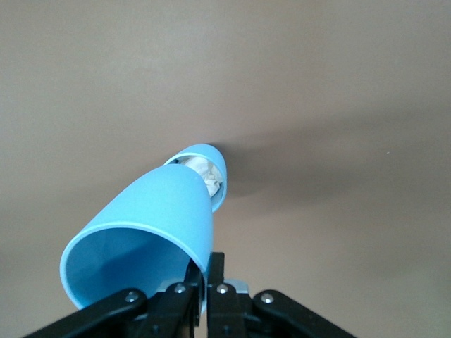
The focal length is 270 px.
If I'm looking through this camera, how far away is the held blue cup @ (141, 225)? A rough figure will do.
The held blue cup @ (141, 225) sits about 12 cm away.

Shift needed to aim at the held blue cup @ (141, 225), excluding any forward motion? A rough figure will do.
Move the gripper 3 cm to the left and 4 cm up.

